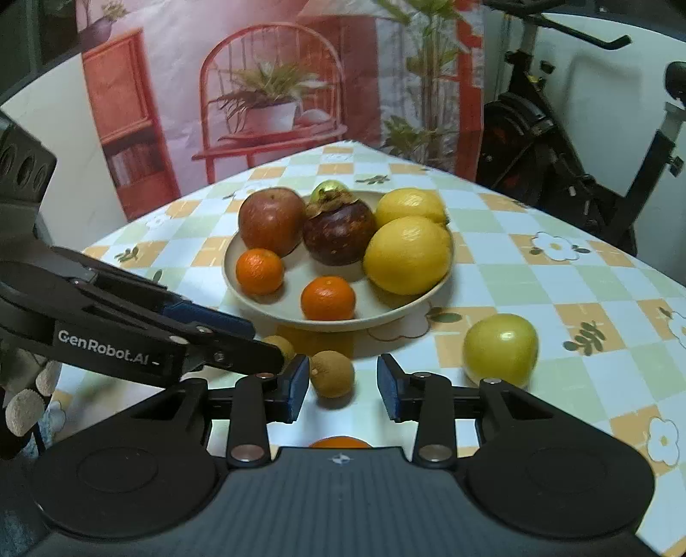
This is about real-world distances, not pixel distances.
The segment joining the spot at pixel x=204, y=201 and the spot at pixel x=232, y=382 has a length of 31.1 cm.
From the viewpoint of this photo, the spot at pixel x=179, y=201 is 43.0 cm away.
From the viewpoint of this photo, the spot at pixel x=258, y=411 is 7.4 cm away.
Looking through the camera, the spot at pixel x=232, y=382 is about 18.8 cm away.
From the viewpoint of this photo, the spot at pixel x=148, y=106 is 64.8 cm away.
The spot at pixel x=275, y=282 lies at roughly 23.4 cm from the camera.
